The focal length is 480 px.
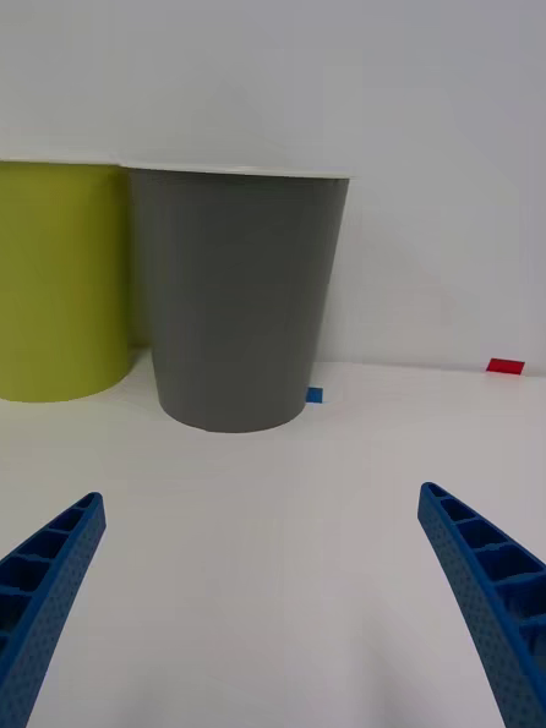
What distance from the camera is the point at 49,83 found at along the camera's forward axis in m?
0.51

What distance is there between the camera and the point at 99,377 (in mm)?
505

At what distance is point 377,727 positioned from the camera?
0.22 meters

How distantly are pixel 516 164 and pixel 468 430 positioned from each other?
30.0 centimetres

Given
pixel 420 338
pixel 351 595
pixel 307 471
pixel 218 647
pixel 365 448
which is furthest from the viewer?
pixel 420 338

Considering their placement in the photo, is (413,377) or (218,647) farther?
(413,377)

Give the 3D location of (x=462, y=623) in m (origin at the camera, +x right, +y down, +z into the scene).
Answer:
(0.107, 0.148, 0.273)

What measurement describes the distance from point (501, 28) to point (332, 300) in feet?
1.06

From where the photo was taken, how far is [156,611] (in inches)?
10.46

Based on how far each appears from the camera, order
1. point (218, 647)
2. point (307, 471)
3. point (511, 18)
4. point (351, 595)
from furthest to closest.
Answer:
point (511, 18) > point (307, 471) > point (351, 595) > point (218, 647)

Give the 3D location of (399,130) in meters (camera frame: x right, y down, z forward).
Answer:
(0.137, -0.254, 0.523)

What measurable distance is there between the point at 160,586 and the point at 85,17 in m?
0.55

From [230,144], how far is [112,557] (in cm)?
44.0

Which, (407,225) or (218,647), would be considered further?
(407,225)

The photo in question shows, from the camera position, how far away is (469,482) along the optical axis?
0.40 m

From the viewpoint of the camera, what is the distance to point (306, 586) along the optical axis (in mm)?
290

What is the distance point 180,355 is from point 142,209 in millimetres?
126

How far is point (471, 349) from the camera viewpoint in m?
0.63

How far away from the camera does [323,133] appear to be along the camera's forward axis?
0.53 metres

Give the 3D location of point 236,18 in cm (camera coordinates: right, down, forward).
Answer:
(-3.7, -35.2, 48.4)

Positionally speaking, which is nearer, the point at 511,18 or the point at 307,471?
the point at 307,471

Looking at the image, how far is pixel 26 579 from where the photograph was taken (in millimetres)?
118

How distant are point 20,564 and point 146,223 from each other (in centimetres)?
31.9
